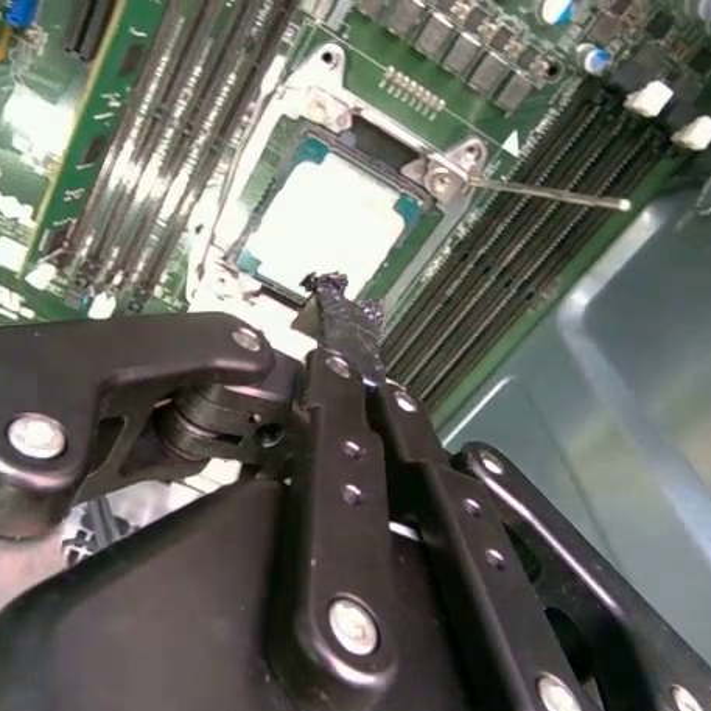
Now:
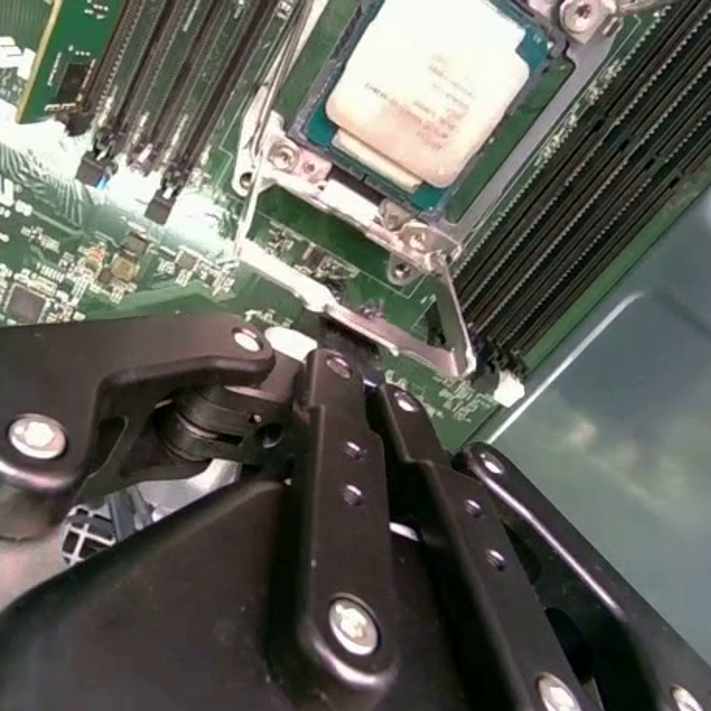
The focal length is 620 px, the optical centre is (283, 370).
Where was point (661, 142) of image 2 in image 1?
[516, 267]
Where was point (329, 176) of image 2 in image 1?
[259, 292]
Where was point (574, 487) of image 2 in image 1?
hidden
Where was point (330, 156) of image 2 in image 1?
[257, 279]
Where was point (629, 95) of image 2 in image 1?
[488, 234]
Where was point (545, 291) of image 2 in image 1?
[438, 373]
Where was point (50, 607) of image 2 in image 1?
on the gripper
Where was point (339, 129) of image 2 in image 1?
[263, 262]
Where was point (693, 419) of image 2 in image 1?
hidden
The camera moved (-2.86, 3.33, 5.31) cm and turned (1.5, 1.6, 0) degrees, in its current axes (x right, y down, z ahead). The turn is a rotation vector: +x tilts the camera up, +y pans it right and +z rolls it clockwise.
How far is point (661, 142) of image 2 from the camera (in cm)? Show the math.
Match in image 1: (516, 267)
Lens distortion: small
With the camera's turn undone = (516, 267) rotated by (-1.5, -1.6, 0) degrees = (496, 285)
Parallax in x = 496 - 661 = -165 px
Pixels from centre = 496 - 283 = 213 px
Depth = (focal length * move right - pixels from centre * move ahead) / parallax = (620 * (-2.86) - 213 * 5.31) / (-165) = (-1773.2 - 1131.03) / (-165) = -2904.23 / (-165) = 17.6 cm
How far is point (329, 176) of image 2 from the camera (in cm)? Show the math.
Match in image 1: (259, 292)
Lens distortion: small
With the camera's turn undone = (259, 292) rotated by (-1.5, -1.6, 0) degrees = (242, 308)
Parallax in y = 308 - 176 = 132 px
Pixels from centre = 308 - 370 = -62 px
Depth = (focal length * move down - pixels from centre * move ahead) / parallax = (620 * 3.33 - (-62) * 5.31) / 132 = (2064.6 - (-329.22)) / 132 = 2393.82 / 132 = 18.1 cm
